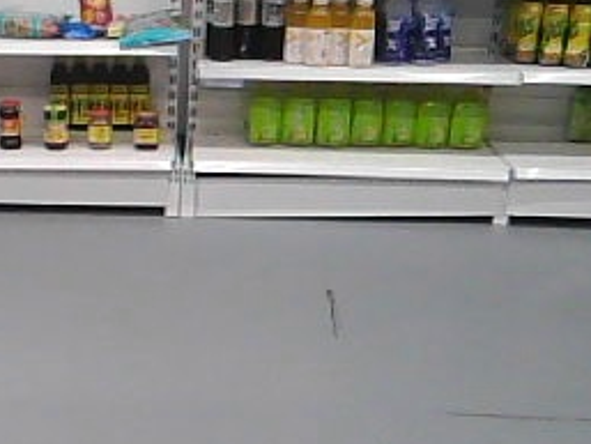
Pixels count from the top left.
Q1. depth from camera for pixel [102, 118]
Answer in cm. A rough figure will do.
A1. 329 cm, roughly.

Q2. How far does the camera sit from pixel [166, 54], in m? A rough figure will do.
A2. Estimated at 3.18 m.

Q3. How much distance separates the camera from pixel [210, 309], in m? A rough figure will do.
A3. I'd say 2.60 m.

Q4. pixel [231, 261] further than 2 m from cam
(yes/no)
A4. yes

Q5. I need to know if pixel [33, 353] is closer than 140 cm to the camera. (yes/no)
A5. no

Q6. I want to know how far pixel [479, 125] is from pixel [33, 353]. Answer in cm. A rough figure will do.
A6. I'd say 166 cm.

